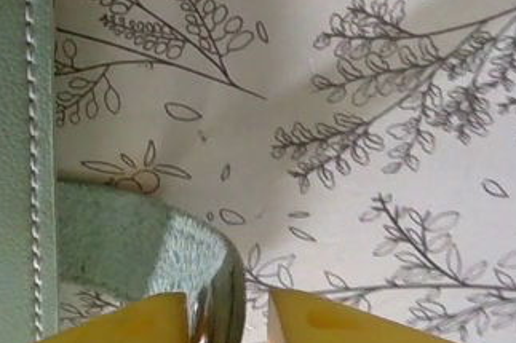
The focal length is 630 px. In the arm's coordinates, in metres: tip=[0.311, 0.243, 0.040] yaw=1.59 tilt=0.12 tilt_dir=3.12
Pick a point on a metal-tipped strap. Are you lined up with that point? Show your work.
Metal-tipped strap: pixel (138, 236)
Going straight down, the gripper lands at: (226, 224)
Error right in the image ≈ -0.017 m
Error up in the image ≈ -0.001 m
Image right, in the arm's axes = (cos(yaw), sin(yaw)) = (cos(1.59), sin(1.59)) = (-0.019, 1.000)
Image up, in the arm's axes = (-sin(yaw), cos(yaw)) = (-1.000, -0.019)
Move = error right × image right + error up × image up = -0.017 × (-0.019, 1.000) + (-0.001) × (-1.000, -0.019) = (0.001, -0.017) m
Goal = tip + move = (0.311, 0.243) + (0.001, -0.017) = (0.312, 0.226) m
Distance to move = √(0.001² + (-0.017)²) = 0.017 m
Lined up (within 0.02 m)? 0.017 < 0.02, so yes
